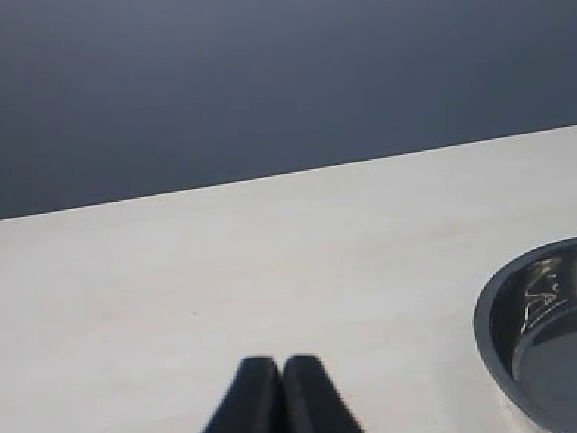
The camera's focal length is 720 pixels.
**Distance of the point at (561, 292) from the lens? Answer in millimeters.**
About 467 millimetres

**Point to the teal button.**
No teal button in view, so I can't say.

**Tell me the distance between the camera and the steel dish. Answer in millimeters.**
About 433 millimetres

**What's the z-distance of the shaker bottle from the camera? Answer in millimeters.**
I don't see the shaker bottle anywhere in the frame.

